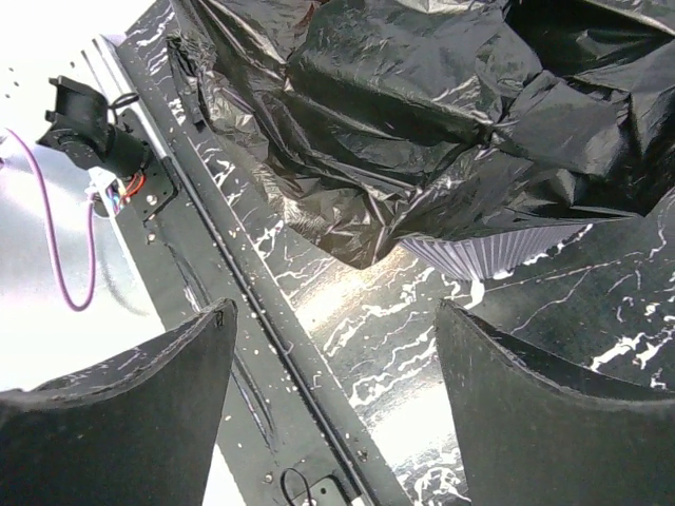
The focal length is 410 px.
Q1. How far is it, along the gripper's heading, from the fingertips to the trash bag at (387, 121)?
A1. roughly 45 mm

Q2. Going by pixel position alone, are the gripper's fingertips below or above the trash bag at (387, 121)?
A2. below

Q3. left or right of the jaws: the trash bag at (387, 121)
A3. right

